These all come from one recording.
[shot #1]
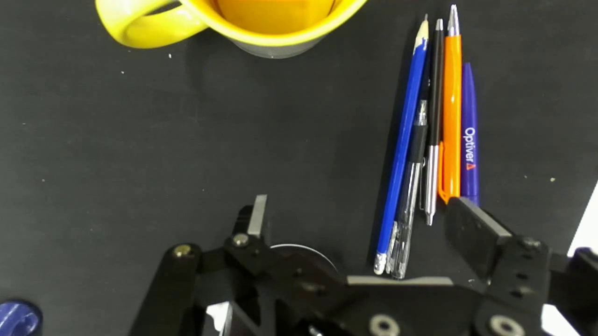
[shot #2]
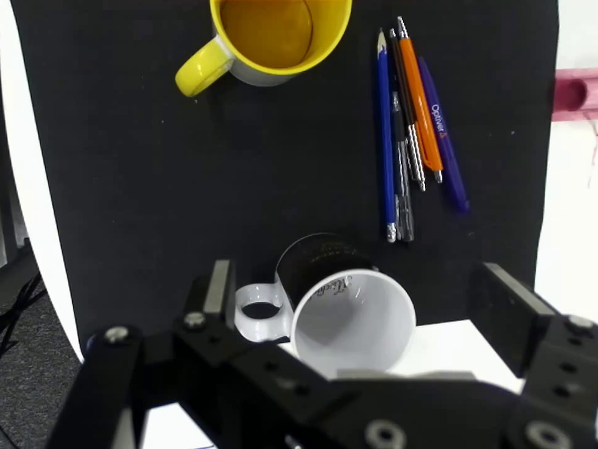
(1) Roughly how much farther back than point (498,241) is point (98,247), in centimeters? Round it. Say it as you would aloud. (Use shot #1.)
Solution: Twelve centimetres.
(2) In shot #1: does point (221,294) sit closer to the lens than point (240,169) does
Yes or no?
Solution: Yes.
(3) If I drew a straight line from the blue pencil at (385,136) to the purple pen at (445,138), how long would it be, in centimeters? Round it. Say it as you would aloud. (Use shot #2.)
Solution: Five centimetres.
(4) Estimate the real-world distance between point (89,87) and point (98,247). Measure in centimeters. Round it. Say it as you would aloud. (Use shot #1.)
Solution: Eleven centimetres.
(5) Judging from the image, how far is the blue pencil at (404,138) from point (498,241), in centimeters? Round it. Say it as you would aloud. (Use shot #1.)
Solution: Eleven centimetres.
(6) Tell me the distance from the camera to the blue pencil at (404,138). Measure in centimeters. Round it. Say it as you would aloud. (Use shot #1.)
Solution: Twenty-one centimetres.
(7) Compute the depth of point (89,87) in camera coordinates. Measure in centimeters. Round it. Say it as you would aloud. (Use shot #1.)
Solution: Twenty centimetres.
